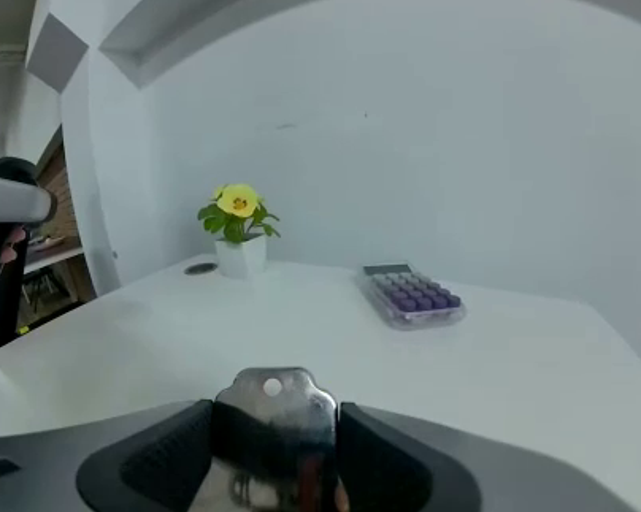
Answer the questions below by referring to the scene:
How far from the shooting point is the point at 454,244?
44.2 centimetres

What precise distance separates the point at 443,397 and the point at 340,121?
18.85 inches

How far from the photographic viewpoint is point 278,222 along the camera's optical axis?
0.57 meters

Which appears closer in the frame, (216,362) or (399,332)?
(216,362)

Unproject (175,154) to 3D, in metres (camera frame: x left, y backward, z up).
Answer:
(0.427, -0.628, 0.322)

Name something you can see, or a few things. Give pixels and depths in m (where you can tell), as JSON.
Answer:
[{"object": "metal clip", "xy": [276, 406], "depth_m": 0.095}, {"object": "table", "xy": [535, 360]}]

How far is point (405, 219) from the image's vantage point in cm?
46.6

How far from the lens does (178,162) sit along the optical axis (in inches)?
24.86

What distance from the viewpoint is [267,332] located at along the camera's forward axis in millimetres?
245

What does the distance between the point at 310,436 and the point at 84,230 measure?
107.1cm

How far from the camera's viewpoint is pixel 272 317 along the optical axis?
272 millimetres

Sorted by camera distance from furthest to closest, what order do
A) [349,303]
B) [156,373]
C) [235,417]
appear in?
[349,303] > [156,373] > [235,417]

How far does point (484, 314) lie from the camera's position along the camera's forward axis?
283 millimetres

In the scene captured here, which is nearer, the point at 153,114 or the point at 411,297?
the point at 411,297

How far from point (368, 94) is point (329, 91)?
3.13 inches

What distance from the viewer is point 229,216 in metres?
0.33

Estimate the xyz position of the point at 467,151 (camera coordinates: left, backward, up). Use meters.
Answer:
(-0.260, -0.390, 0.187)

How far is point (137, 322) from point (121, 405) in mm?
144
